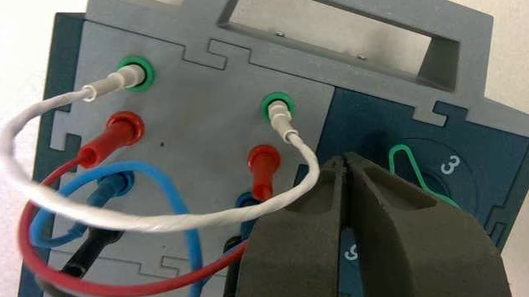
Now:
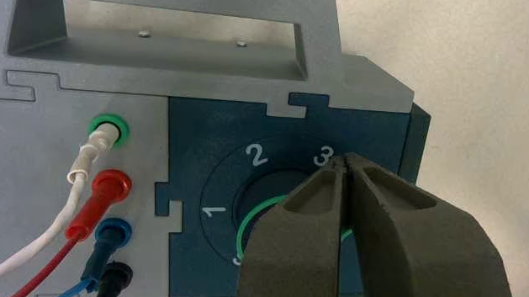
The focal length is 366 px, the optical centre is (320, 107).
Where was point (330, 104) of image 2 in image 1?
[467, 118]
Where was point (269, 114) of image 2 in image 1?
[414, 117]
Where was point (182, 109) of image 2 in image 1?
[342, 100]
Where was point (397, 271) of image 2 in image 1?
on the gripper
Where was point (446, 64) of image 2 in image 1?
[526, 107]
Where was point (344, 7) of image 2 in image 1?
hidden
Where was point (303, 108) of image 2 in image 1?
[443, 117]
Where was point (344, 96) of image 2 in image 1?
[480, 112]
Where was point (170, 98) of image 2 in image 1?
[336, 88]
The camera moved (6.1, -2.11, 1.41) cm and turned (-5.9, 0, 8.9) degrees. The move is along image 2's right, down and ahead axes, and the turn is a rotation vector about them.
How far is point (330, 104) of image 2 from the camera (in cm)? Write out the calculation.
Same point in image 1: (467, 118)
Lens distortion: small
With the camera's turn undone = (467, 118) rotated by (5.9, 0, -8.9) degrees = (465, 57)
Shift in x = 465 - 330 = 135 px
Pixels from centre = 465 - 320 = 145 px
Depth = (focal length · move right - pixels from centre · move ahead) / shift = (366 · 6.1 - 145 · 1.41) / 135 = (2232.6 - 204.45) / 135 = 2028.15 / 135 = 15.0 cm
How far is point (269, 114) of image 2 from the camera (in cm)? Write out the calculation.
Same point in image 1: (414, 117)
Lens distortion: small
With the camera's turn undone = (414, 117) rotated by (5.9, 0, -8.9) degrees = (412, 65)
Shift in x = 412 - 269 = 143 px
Pixels from centre = 412 - 320 = 92 px
Depth = (focal length · move right - pixels from centre · move ahead) / shift = (366 · 6.1 - 92 · 1.41) / 143 = (2232.6 - 129.72) / 143 = 2102.88 / 143 = 14.7 cm
